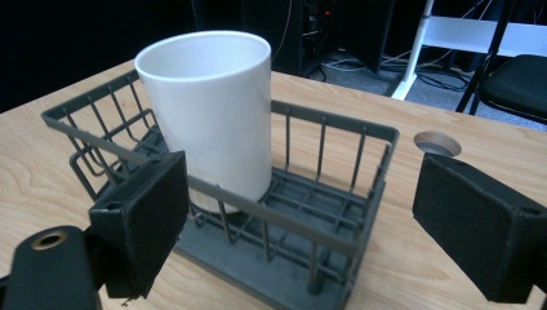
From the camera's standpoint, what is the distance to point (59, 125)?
0.616 ft

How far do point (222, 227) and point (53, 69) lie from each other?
966mm

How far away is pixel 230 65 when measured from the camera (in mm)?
189

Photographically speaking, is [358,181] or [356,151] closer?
[358,181]

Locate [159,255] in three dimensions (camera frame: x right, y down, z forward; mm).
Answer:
(-30, 27, 75)

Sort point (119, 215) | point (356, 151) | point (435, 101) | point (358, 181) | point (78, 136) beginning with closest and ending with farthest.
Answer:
point (119, 215) → point (78, 136) → point (358, 181) → point (356, 151) → point (435, 101)

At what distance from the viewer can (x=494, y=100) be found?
2.506ft

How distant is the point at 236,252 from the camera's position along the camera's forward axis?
0.204 m

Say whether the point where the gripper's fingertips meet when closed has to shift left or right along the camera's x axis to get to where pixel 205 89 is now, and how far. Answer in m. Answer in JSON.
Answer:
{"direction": "left", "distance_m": 0.039}

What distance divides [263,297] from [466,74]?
2.011 m

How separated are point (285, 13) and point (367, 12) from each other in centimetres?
53.7

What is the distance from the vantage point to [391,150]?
6.26 inches

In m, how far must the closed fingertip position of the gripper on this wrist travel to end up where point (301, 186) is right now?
0.112

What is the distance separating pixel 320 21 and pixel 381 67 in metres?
0.505

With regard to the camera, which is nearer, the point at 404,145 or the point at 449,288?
the point at 449,288

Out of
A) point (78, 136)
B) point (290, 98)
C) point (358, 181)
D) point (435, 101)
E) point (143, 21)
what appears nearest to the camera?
point (78, 136)

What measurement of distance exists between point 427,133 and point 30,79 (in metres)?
1.038

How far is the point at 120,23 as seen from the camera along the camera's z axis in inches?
40.05

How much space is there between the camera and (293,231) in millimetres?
125

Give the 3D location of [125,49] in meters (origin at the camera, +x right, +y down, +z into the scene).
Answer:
(-0.563, -0.407, 1.069)

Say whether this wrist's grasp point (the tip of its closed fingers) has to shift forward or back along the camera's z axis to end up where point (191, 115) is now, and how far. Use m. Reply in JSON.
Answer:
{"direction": "forward", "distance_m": 0.025}

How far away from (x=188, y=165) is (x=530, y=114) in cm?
91.1

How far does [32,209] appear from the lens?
265 mm

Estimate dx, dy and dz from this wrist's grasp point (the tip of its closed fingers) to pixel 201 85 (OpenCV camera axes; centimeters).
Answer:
(-4.1, -4.0, 1.4)

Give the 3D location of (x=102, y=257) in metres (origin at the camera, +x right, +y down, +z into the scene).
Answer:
(-0.038, 0.023, 0.062)

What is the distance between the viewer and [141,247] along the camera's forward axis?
0.219 feet

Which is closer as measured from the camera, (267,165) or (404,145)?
(267,165)
